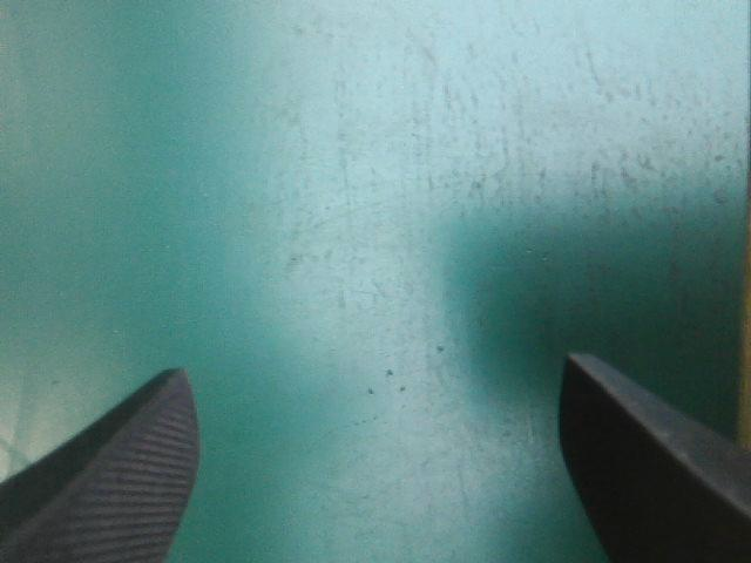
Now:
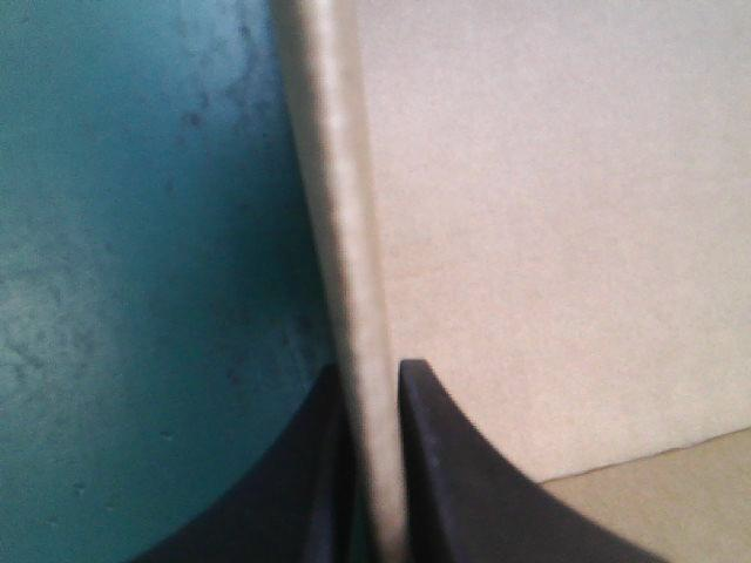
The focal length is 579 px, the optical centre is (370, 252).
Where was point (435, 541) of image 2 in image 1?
on the gripper
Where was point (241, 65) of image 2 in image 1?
[503, 163]
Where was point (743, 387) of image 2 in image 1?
out of view
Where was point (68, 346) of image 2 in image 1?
[404, 286]
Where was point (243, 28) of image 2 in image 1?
[506, 148]
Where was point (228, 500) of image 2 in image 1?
on the gripper
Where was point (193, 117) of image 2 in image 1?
[479, 183]
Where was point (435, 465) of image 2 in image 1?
on the gripper
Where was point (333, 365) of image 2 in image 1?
on the gripper
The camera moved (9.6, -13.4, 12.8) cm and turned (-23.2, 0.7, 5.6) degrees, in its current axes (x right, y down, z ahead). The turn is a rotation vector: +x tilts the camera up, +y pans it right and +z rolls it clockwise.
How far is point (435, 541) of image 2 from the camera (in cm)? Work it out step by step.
In image 1: it moves with the camera, so can't triangulate
Depth: about 7.1 cm
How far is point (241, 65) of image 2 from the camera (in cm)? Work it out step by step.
In image 1: (503, 163)
Lens distortion: small
Corrected for the turn = (503, 163) rotated by (23.2, -0.7, -5.6) degrees = (494, -123)
Disparity in x = 494 - 241 = 253 px
Pixels from centre = 494 - 370 = 124 px
Depth = (focal length * move right - pixels from centre * move ahead) / disparity = (579 * 9.6 - 124 * 12.8) / 253 = (5558.4 - 1587.2) / 253 = 3971.2 / 253 = 15.7 cm
